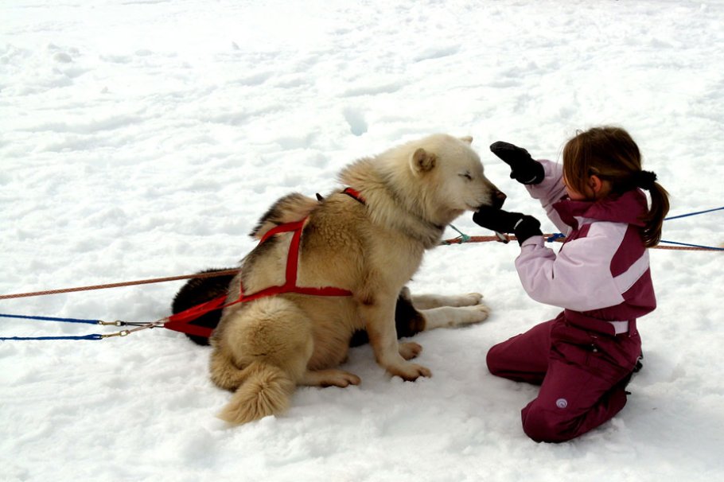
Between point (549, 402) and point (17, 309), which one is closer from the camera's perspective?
point (549, 402)

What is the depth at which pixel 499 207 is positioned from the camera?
3.11 metres

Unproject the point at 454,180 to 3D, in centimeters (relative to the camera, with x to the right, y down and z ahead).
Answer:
(47, -31, 305)

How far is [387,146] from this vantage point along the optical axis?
611cm

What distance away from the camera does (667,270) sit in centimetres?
396

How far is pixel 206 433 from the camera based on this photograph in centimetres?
262

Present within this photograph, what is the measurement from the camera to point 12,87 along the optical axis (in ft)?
25.5

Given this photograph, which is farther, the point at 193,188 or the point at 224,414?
the point at 193,188

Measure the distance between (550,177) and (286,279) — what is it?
1470 millimetres

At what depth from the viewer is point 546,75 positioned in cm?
755

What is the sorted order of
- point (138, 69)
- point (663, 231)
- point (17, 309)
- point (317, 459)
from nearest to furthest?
1. point (317, 459)
2. point (17, 309)
3. point (663, 231)
4. point (138, 69)

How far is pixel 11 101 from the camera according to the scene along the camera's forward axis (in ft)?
24.3

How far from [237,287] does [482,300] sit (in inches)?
62.7

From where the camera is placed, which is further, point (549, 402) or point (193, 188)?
point (193, 188)

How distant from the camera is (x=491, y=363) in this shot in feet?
10.4

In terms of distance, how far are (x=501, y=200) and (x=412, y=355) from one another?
3.33ft

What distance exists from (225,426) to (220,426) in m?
0.02

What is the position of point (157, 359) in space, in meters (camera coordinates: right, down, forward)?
(-1.14, 0.66, 3.32)

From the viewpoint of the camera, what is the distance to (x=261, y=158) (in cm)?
605

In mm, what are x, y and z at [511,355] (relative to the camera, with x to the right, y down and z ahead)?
(773, 593, 3088)

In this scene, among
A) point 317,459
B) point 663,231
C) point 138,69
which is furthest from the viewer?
point 138,69

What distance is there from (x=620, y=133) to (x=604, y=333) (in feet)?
2.92

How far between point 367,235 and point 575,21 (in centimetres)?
790
